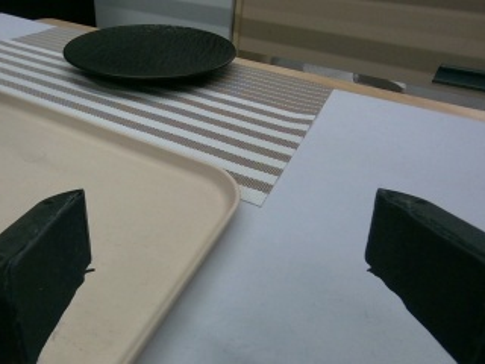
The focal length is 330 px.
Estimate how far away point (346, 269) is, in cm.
18.0
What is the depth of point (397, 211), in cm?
8.4
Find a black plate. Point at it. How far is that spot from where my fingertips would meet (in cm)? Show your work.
Where the fingertips would meet: at (225, 207), depth ≈ 11.2 cm
Black plate: at (129, 52), depth ≈ 42.3 cm
Ahead = object depth - fingertip depth = 42.3 - 11.2 = 31.1 cm
Right of the fingertips ≈ -9.8 cm
Down from the fingertips ≈ -17.6 cm
Distance = √(ahead² + right² + down²) = √(31.1² + (-9.8)² + (-17.6)²) = 37.1 cm
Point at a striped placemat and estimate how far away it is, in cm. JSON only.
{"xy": [234, 119], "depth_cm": 31.3}
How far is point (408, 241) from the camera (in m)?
0.08
